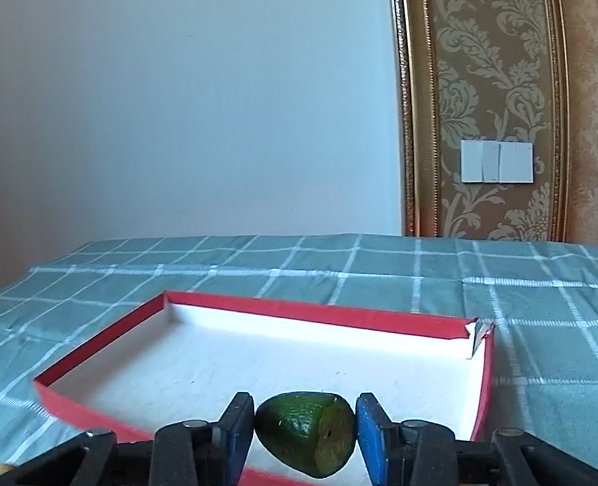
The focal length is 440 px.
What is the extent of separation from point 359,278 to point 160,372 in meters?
0.27

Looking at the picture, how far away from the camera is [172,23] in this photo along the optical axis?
0.86 m

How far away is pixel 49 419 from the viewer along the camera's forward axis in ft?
0.97

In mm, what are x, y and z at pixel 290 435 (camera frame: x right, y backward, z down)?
(-3, -114, 54)

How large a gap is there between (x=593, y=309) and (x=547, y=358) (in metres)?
0.13

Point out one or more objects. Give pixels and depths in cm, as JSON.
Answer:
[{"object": "checked green cloth", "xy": [571, 376], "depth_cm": 29.6}, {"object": "red box", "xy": [482, 376], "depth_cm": 27.5}]

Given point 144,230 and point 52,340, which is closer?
point 52,340

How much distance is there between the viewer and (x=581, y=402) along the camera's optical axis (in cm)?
26.4

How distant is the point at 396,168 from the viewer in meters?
0.91

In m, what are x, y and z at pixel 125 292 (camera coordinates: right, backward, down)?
(-0.230, -0.549, 0.062)

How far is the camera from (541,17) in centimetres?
77.0

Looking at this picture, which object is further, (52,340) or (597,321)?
(52,340)

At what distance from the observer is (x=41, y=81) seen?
0.89 metres

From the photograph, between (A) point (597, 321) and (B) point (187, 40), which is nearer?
(A) point (597, 321)

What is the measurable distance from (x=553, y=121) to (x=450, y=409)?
818mm

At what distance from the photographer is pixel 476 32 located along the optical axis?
2.577 feet

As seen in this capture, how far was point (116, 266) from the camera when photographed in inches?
25.23

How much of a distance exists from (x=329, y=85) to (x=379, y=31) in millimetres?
159
